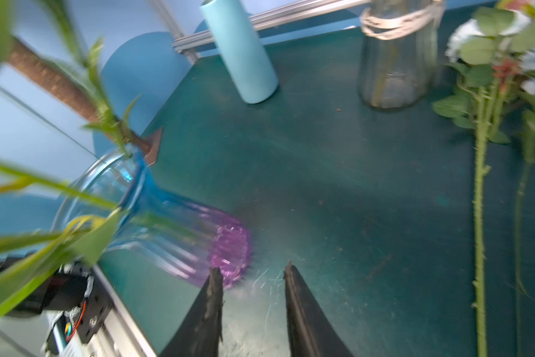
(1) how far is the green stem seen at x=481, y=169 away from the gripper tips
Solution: Roughly 324 millimetres.
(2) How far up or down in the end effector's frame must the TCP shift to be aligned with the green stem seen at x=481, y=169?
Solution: 23 millimetres down.
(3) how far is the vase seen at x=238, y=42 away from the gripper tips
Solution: Roughly 411 millimetres.
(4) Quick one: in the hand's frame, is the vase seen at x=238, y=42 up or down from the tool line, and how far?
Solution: 118 millimetres up.
